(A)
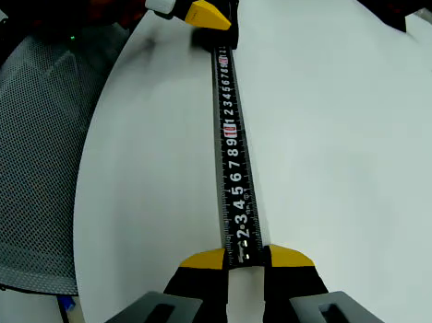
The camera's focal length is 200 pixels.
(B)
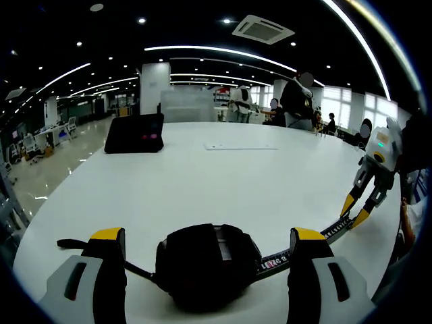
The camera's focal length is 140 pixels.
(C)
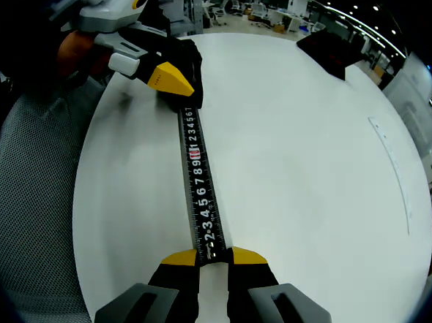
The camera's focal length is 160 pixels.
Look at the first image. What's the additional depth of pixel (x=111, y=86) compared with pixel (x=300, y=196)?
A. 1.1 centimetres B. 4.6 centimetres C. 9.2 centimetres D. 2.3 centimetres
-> C.
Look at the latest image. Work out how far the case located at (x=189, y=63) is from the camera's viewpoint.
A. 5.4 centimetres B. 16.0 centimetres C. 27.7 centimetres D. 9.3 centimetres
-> B.
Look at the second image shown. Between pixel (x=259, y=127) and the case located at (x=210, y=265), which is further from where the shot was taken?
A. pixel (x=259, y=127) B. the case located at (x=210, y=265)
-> A.
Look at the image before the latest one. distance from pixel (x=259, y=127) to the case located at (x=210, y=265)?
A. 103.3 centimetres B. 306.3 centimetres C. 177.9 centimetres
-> A.
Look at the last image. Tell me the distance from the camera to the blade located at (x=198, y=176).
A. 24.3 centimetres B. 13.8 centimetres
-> B.
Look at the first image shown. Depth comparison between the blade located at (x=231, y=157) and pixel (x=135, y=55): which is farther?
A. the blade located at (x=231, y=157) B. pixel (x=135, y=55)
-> B.
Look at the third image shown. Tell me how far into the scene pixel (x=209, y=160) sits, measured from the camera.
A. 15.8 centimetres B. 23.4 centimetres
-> A.
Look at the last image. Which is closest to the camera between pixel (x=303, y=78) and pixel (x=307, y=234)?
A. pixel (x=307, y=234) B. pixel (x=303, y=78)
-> A.
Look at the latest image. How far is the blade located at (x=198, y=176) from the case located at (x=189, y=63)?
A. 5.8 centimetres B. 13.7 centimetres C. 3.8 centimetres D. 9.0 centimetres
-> B.
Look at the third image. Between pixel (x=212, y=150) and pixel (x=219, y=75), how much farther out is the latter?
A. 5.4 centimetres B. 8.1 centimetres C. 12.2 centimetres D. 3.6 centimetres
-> B.
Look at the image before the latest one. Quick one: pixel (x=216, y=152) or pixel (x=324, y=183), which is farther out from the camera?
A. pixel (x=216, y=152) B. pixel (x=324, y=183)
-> A.
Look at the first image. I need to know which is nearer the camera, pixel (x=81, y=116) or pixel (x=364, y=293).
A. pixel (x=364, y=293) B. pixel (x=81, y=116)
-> A.
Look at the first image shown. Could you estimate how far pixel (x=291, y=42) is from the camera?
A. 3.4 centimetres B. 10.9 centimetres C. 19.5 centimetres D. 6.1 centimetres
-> C.
